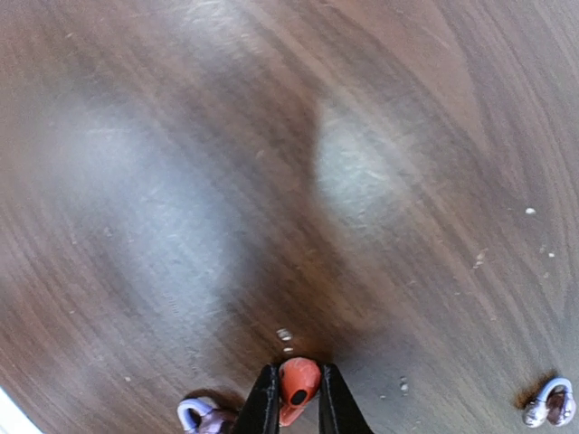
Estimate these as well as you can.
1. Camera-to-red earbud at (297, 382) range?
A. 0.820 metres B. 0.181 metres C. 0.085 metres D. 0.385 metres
C.
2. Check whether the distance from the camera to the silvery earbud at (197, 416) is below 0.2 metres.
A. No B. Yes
B.
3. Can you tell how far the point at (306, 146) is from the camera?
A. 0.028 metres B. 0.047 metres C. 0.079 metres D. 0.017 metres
C.
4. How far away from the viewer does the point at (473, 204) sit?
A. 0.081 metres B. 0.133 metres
A.
